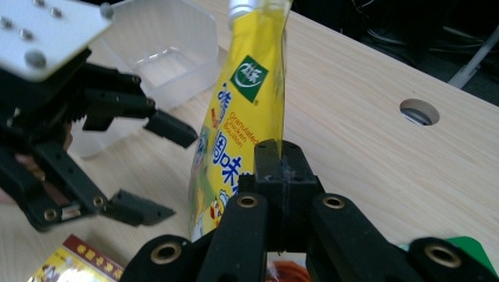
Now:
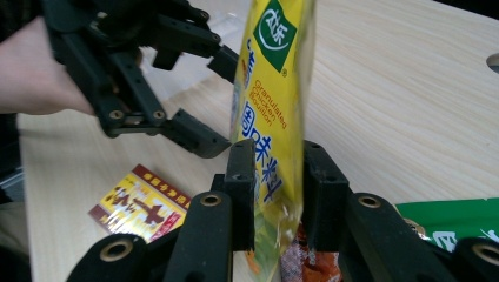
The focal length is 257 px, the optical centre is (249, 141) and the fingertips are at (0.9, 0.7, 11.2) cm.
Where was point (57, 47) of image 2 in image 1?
out of view
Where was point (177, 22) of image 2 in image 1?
[106, 93]
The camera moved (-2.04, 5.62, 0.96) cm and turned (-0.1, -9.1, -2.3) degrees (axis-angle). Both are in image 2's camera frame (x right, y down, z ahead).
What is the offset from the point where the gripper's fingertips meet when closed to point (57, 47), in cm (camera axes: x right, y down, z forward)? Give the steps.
Match in image 1: out of view, so can't triangulate
Depth ~ 14.0 cm
Right of the camera ~ -10.6 cm
Down from the camera ~ -5.2 cm
Offset = (right, down, depth) - fingertips = (-10.6, -5.2, 14.0) - (0.9, 0.7, 11.2) = (-11.5, -5.9, 2.8) cm
Between the fingers? no
